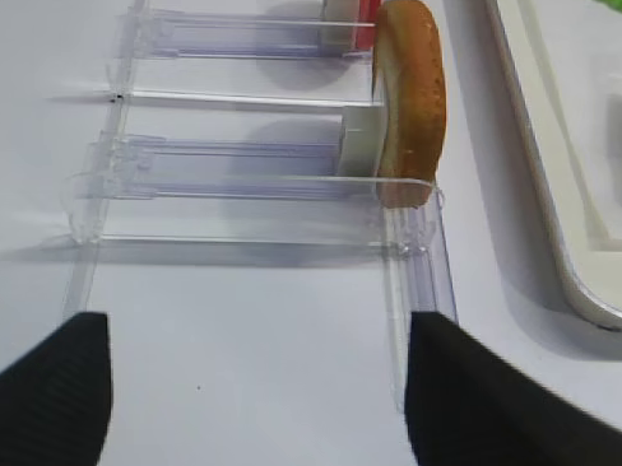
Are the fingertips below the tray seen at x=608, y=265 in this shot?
yes
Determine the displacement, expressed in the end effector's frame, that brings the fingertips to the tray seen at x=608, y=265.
17.0 cm right; 6.5 cm down; 16.9 cm forward
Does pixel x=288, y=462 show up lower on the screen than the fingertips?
yes
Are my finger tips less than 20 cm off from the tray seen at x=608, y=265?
no
